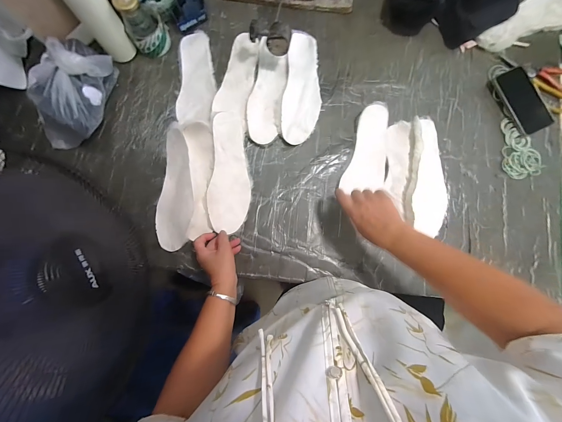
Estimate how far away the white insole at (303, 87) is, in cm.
58.3
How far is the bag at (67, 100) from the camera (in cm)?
55.0
